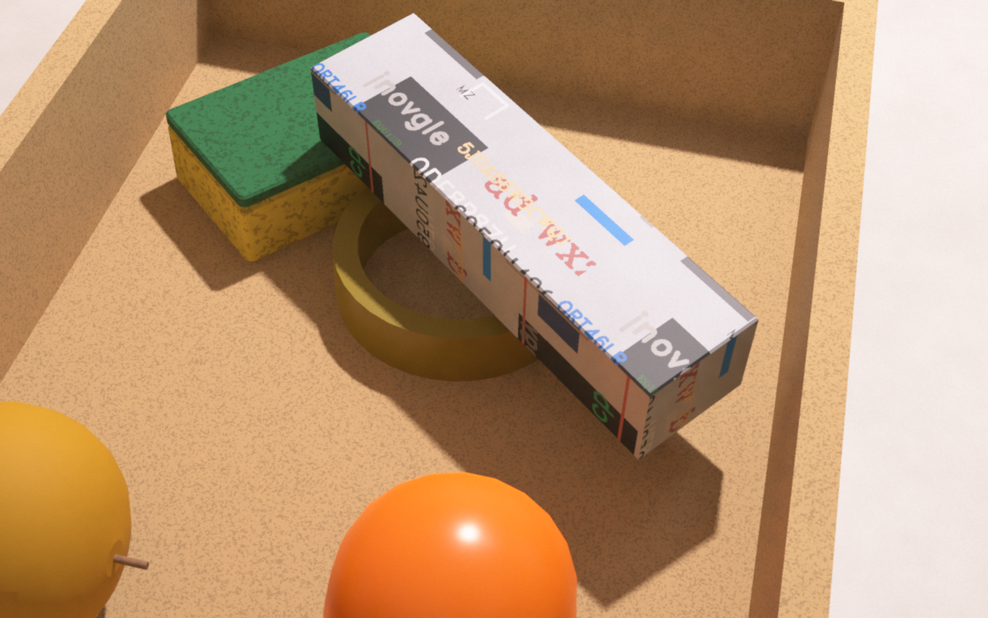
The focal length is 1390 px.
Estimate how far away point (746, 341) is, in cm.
45.1
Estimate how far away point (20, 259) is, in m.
0.498
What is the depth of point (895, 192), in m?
0.593
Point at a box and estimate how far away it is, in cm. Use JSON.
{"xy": [534, 234], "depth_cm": 46.4}
